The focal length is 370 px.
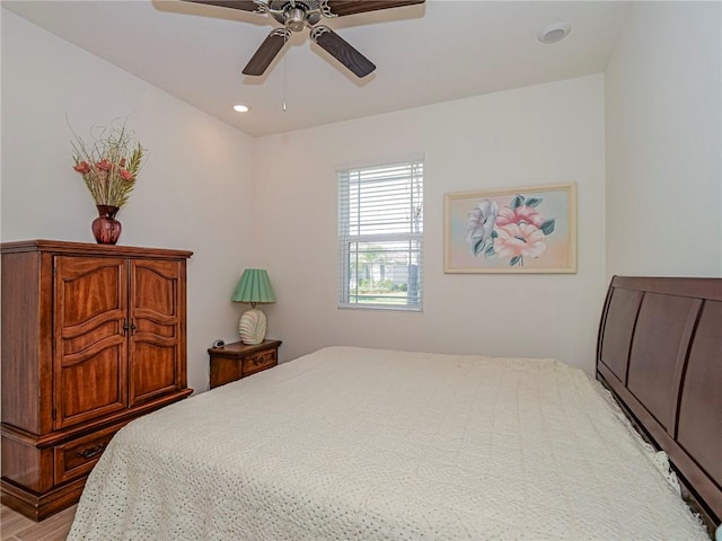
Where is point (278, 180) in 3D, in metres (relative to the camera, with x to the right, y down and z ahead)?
(-0.86, -0.93, 3.86)

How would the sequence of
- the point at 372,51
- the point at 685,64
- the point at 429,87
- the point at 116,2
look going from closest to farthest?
the point at 685,64, the point at 116,2, the point at 372,51, the point at 429,87

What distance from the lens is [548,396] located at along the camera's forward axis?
1.75 m

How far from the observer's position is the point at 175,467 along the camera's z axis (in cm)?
124

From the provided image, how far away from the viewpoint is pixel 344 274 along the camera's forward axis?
141 inches

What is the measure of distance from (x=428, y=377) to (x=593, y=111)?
7.49ft

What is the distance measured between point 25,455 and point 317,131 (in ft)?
10.5

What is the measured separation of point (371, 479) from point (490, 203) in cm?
244

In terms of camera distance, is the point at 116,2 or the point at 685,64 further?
the point at 116,2

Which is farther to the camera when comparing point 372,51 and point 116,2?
point 372,51

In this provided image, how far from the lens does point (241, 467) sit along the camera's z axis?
1146 millimetres

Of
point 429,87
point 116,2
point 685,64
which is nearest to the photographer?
point 685,64

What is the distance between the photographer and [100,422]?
2.12 meters

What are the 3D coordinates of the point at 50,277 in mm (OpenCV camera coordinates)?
(-1602, 38, 1914)

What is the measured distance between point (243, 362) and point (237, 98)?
2.25 metres

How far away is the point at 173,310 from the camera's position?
8.66 ft

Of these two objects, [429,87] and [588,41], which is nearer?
[588,41]

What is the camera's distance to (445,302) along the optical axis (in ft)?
10.3

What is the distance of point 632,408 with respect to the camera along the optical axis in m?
1.50

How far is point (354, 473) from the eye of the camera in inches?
42.6

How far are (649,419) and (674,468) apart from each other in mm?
258

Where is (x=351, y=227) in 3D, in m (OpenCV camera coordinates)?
(-0.09, -0.42, 3.57)

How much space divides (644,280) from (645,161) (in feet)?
2.17
